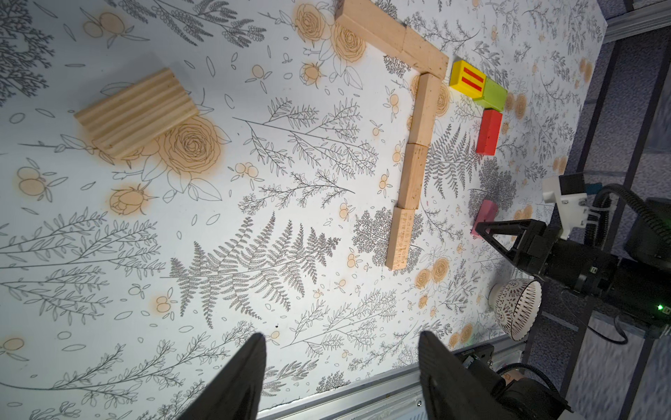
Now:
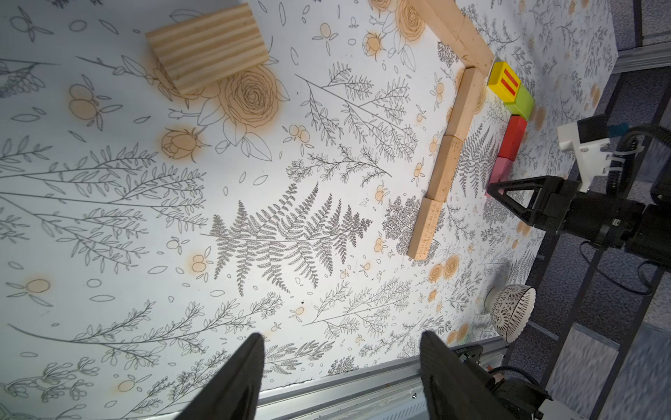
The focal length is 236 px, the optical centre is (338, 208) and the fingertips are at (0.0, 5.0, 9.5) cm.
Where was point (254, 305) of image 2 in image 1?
[225, 335]
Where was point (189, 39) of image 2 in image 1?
[116, 110]
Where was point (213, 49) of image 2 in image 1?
[140, 114]
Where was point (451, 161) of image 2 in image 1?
[417, 168]
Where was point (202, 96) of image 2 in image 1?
[142, 155]
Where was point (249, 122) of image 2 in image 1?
[193, 169]
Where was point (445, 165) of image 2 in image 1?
[411, 172]
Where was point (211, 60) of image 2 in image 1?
[140, 124]
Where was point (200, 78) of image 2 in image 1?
[133, 142]
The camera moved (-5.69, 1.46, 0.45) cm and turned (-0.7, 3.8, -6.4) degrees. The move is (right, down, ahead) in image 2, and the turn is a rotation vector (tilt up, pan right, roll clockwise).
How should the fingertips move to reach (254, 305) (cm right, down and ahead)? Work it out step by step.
Same point in image 1: (225, 335)
Lens distortion: small
Corrected for the turn = (225, 335) rotated by (0.7, -3.8, 6.4) degrees = (192, 321)
Parallax in x = 192 - 254 = -62 px
Pixels from centre = 192 - 338 = -146 px
Depth = (focal length × move right - pixels from centre × move ahead) / parallax = (236 × (-5.69) - (-146) × 0.45) / (-62) = (-1342.84 - (-65.7)) / (-62) = -1277.14 / (-62) = 20.6 cm
Right of the camera ≈ -7.4 cm
Down from the camera ≈ 7.9 cm
From the fingertips = (right, down, depth) - fingertips = (-7.4, 7.9, 20.6) - (0.0, 5.0, 9.5) = (-7.4, 2.9, 11.1) cm
Between the fingers? no
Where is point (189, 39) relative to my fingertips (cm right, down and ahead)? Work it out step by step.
Same point in image 1: (116, 110)
Lens distortion: small
Corrected for the turn = (116, 110) rotated by (0.7, -3.8, 6.4) degrees = (97, 73)
Parallax in x = 97 - 189 = -92 px
Pixels from centre = 97 - 338 = -241 px
Depth = (focal length × move right - pixels from centre × move ahead) / parallax = (236 × (-5.69) - (-241) × 0.45) / (-92) = (-1342.84 - (-108.45)) / (-92) = -1234.39 / (-92) = 13.4 cm
Right of the camera ≈ -8.5 cm
Down from the camera ≈ -9.0 cm
From the fingertips = (right, down, depth) - fingertips = (-8.5, -9.0, 13.4) - (0.0, 5.0, 9.5) = (-8.5, -14.0, 3.9) cm
Between the fingers? no
